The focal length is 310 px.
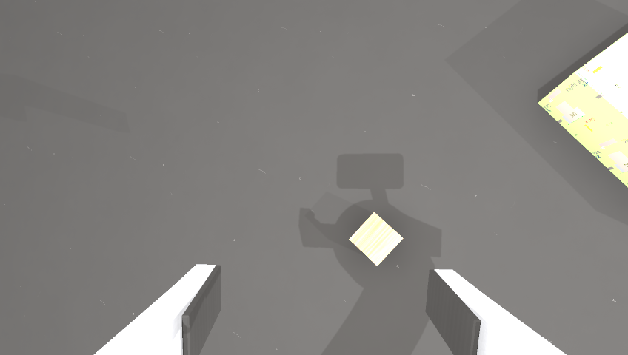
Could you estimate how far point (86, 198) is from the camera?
45.6 centimetres

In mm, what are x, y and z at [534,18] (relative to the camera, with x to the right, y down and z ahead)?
(251, -182, 355)

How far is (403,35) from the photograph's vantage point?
0.39m

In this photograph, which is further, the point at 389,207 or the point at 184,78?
the point at 184,78

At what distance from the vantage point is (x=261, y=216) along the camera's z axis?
15.38 inches

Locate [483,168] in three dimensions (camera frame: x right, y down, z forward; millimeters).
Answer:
(186, -9, 342)

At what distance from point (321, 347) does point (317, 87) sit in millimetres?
311

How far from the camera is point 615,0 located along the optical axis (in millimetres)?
339

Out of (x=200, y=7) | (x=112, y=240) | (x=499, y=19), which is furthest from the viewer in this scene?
(x=200, y=7)

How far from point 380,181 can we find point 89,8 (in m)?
0.56

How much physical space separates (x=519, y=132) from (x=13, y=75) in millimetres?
773

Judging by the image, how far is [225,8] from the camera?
45.5 centimetres

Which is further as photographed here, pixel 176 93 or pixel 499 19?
pixel 176 93

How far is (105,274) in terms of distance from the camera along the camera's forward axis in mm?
428

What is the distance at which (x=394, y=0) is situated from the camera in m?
0.40

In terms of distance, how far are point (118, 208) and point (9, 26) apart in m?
0.43

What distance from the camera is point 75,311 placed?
0.43 m
